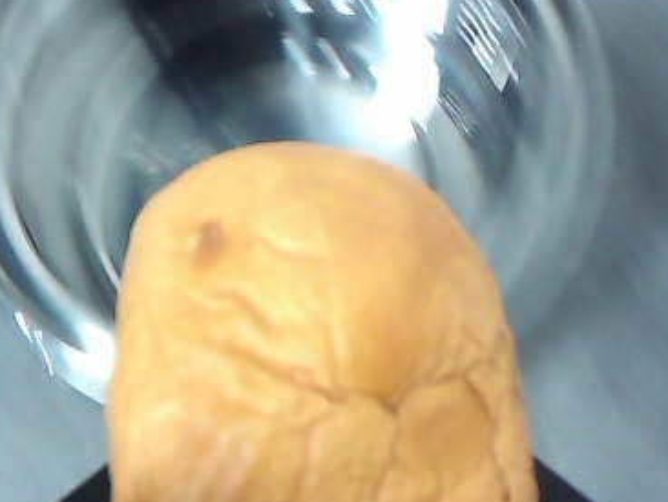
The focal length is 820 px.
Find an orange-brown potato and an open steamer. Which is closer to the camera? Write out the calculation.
Orange-brown potato: at (323, 433), depth ≈ 8.8 cm
Open steamer: at (289, 84), depth ≈ 39.6 cm
Compare the depths: 8.8 < 39.6
Closer: orange-brown potato
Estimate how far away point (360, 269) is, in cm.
9.7
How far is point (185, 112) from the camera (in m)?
0.39
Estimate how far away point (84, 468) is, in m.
0.41
